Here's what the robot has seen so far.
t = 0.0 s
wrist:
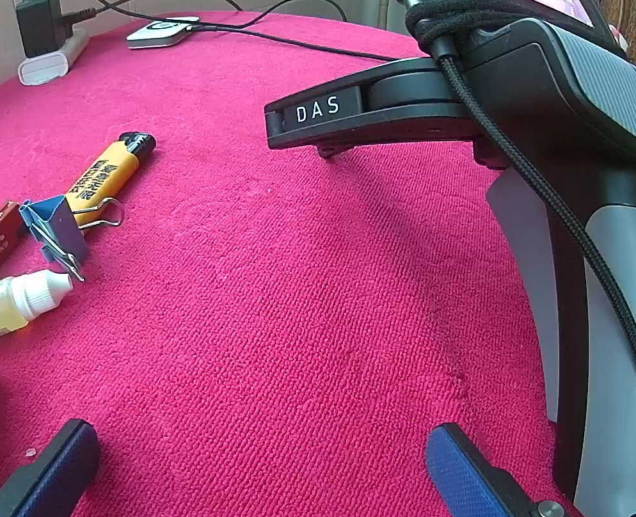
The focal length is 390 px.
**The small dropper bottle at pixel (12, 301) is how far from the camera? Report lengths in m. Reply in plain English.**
Relative to the camera, the small dropper bottle at pixel (12, 301) sits at a depth of 0.104 m.

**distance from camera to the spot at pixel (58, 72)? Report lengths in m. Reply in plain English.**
The spot at pixel (58, 72) appears at a camera distance of 0.298 m.

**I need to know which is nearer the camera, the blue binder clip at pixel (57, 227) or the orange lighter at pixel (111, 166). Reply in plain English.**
Of the blue binder clip at pixel (57, 227) and the orange lighter at pixel (111, 166), the camera is closer to the blue binder clip.

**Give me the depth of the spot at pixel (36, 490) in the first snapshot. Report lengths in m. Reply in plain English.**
The camera sees the spot at pixel (36, 490) in the first snapshot at a depth of 0.057 m.

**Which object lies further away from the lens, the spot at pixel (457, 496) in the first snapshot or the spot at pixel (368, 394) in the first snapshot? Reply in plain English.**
Between the spot at pixel (457, 496) in the first snapshot and the spot at pixel (368, 394) in the first snapshot, the object deeper in the scene is the spot at pixel (368, 394) in the first snapshot.

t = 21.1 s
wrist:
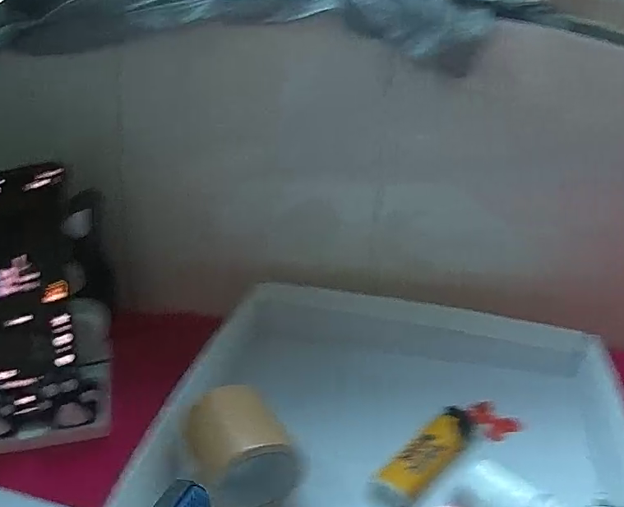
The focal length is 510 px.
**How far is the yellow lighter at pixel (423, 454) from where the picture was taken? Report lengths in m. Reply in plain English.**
The depth of the yellow lighter at pixel (423, 454) is 0.248 m.

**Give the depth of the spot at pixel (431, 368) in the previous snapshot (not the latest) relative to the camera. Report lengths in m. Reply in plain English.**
The camera is separated from the spot at pixel (431, 368) in the previous snapshot (not the latest) by 0.124 m.

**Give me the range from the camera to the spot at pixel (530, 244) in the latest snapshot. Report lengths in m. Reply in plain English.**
In camera coordinates, the spot at pixel (530, 244) in the latest snapshot has a depth of 0.348 m.

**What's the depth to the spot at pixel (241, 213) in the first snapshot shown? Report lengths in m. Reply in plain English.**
Along the camera's viewing axis, the spot at pixel (241, 213) in the first snapshot shown is 0.168 m out.

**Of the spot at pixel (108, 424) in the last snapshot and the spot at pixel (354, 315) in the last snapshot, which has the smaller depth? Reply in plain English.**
Out of the spot at pixel (108, 424) in the last snapshot and the spot at pixel (354, 315) in the last snapshot, closest to the camera is the spot at pixel (108, 424) in the last snapshot.

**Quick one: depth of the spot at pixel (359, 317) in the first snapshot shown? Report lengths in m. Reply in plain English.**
The depth at the spot at pixel (359, 317) in the first snapshot shown is 0.136 m.

